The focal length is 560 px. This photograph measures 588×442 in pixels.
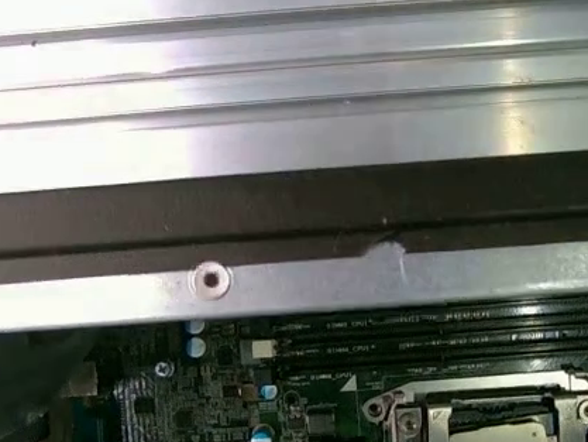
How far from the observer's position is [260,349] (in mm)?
201

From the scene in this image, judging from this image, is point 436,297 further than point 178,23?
No

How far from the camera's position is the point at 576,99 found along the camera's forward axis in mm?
243

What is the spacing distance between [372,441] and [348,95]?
5.71 inches

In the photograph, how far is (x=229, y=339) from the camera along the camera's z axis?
22.0 centimetres

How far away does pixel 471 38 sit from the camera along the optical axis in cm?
24.5

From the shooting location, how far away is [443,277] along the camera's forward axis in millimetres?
72

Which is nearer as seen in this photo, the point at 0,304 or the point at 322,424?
the point at 0,304

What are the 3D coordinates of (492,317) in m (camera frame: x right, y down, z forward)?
(0.078, 0.038, 0.215)

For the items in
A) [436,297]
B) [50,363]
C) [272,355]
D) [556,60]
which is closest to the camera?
[436,297]

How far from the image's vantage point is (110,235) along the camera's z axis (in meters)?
0.073

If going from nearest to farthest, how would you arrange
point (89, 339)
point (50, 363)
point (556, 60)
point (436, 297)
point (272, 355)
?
point (436, 297), point (50, 363), point (89, 339), point (272, 355), point (556, 60)

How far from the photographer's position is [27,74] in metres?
0.251

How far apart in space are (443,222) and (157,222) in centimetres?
3.7

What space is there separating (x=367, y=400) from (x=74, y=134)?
17.0cm

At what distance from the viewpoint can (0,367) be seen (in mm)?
123

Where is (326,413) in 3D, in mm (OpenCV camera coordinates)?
(13, 74, 213)

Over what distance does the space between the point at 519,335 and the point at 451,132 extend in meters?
0.092

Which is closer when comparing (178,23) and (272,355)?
(272,355)

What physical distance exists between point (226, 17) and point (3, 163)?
0.118 m

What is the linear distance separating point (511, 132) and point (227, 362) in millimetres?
157

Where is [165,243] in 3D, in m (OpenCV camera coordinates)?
(-0.017, 0.003, 0.073)

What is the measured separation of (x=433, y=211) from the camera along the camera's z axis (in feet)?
0.234
